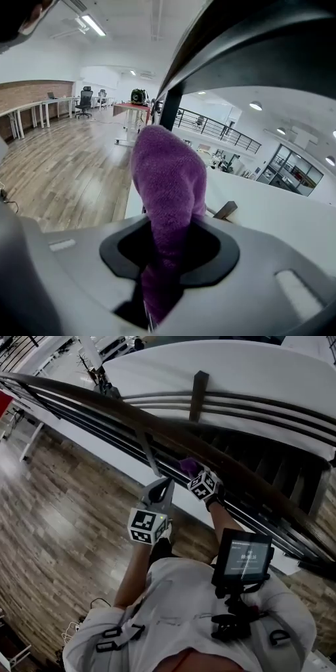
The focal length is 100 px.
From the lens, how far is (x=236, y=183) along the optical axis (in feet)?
4.981

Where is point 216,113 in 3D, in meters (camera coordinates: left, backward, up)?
(-3.556, -6.201, 3.950)

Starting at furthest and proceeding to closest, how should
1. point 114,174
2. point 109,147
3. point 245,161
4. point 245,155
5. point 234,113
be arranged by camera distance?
point 245,161 → point 245,155 → point 234,113 → point 109,147 → point 114,174

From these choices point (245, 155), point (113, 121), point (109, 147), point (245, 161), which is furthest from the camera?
point (245, 161)

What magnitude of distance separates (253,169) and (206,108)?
6.138m

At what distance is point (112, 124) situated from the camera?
282.5 centimetres

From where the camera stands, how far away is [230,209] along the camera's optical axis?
55.15 inches

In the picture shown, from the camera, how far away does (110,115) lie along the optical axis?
12.836 ft

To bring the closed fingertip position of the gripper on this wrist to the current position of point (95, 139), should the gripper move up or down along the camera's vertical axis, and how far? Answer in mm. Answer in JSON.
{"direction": "up", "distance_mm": 647}

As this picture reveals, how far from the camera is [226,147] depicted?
5115 mm

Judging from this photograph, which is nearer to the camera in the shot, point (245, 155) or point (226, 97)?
point (226, 97)

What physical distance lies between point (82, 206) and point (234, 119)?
6973mm

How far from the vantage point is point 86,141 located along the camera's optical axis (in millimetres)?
1663

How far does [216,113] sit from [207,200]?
681.1 centimetres

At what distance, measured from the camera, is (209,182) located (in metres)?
2.247

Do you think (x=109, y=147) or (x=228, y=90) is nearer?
(x=109, y=147)

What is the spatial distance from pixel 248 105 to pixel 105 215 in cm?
674.7

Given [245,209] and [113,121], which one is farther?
[113,121]

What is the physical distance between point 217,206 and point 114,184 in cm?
188.4

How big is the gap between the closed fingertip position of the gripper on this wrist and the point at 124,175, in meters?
1.276

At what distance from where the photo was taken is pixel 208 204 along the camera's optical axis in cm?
210.4

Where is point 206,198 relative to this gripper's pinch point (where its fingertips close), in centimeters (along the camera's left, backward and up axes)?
(-91.3, -210.7, -68.3)

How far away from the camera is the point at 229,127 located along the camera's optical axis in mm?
4535

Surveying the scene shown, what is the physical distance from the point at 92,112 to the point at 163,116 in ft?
19.862

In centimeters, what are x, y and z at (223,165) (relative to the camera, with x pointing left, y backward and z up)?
(-524.6, -849.7, 19.3)

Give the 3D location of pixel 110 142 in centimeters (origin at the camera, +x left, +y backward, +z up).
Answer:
(119.7, -186.8, 51.8)

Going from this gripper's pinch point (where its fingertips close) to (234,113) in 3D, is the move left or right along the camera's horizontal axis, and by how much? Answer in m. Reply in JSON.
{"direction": "right", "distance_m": 3.973}
